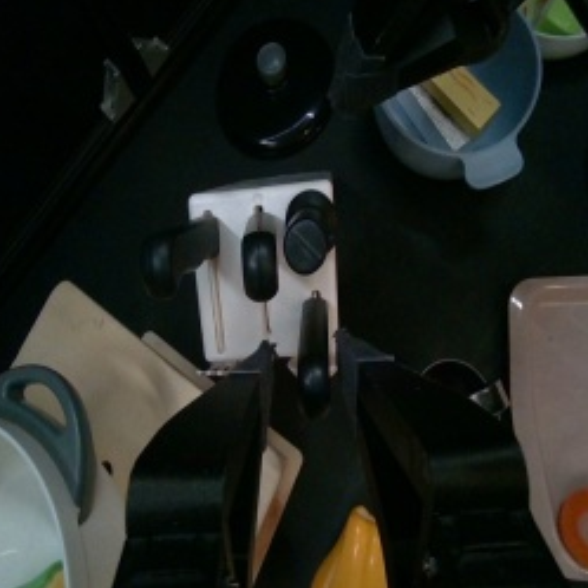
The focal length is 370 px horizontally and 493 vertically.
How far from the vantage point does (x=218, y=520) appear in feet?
0.228

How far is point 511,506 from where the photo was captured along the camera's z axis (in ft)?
0.238

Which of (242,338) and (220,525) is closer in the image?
(220,525)

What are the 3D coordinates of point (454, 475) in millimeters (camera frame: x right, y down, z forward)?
(31, 27, 72)

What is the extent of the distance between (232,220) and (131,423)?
9.3 centimetres

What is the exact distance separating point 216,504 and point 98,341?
0.493ft

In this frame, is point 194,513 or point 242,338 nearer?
point 194,513

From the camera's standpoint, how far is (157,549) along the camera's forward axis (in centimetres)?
6.9

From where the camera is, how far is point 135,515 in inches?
2.73

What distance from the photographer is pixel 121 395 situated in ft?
0.614

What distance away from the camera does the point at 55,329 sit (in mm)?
194

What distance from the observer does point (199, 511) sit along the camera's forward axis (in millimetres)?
69

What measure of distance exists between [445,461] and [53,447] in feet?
0.439

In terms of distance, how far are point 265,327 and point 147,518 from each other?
13.4 cm

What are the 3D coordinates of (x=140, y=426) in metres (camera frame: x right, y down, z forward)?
(-0.078, 0.050, 0.186)

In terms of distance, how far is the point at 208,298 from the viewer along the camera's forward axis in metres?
0.203

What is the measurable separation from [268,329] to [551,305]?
22.6cm

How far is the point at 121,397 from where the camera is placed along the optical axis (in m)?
0.187

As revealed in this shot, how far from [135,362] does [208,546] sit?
0.138 meters

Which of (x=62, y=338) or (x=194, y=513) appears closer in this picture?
(x=194, y=513)

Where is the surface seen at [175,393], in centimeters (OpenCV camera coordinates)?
(-6.2, 3.9, 19.5)
